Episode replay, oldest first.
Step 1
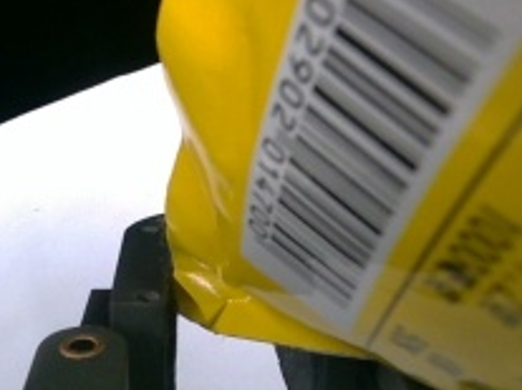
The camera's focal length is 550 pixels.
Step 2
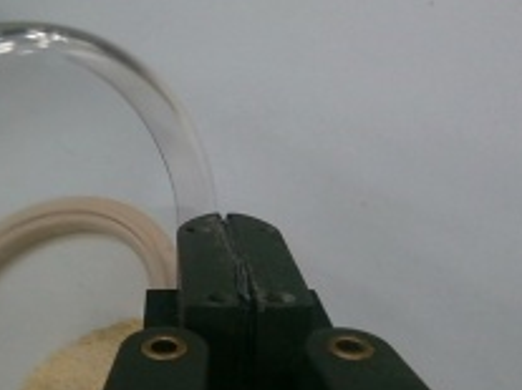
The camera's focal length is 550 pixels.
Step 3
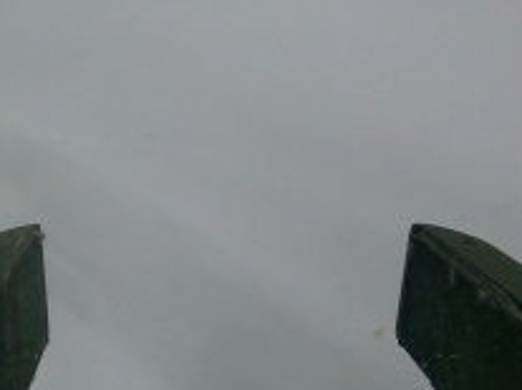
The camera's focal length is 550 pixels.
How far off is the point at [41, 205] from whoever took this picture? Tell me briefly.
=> Around 20.9 cm.
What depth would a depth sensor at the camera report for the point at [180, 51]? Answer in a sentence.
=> The depth is 26.4 cm.
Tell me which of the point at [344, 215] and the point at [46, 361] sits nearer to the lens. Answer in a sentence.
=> The point at [46, 361] is closer to the camera.
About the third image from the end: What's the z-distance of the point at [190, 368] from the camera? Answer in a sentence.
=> Its depth is about 23.1 cm.
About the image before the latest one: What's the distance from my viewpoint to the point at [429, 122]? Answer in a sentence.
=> The depth is 28.4 cm.
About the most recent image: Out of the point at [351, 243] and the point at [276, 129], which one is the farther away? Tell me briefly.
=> The point at [276, 129].
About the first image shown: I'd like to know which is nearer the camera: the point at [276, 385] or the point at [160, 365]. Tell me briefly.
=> The point at [160, 365], it seems.
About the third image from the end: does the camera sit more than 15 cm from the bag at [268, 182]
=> Nope
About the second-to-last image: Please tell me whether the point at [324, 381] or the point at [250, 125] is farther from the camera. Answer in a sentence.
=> The point at [250, 125] is the farther one.
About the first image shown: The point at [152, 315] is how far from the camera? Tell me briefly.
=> Depth: 7.7 cm.
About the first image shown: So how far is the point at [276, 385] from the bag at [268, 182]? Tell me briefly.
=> Estimated: 17.8 cm.
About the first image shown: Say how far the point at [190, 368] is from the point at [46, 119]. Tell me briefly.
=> Around 23.8 cm.
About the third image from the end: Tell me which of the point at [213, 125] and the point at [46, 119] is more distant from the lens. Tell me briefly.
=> Looks like the point at [46, 119].
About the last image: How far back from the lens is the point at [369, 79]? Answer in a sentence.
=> That's 24.1 cm.
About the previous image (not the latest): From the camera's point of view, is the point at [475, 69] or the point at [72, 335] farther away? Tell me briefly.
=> Probably the point at [475, 69].
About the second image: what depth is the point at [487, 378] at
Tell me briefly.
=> Somewhere near 20.5 cm.
